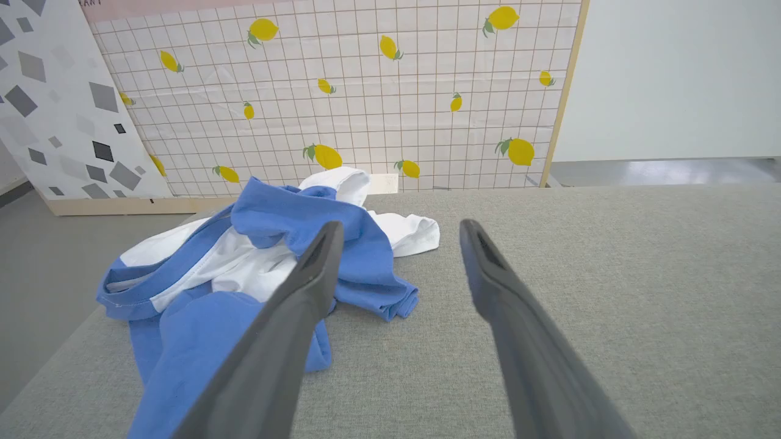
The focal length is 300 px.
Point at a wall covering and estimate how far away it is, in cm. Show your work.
Pixel: (280, 90)
Edge pixels: (123, 98), (559, 98)
Size in the image = 559 − 123 = 436 px
Physical size ≈ 122.0 cm
Distance = focal length × physical size / size in the image = 300 × 122.0 / 436 = 83.9 cm
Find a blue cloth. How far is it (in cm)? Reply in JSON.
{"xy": [185, 336], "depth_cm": 19.6}
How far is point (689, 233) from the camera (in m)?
0.315
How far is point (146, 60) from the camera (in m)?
0.766
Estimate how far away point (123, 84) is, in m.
0.802
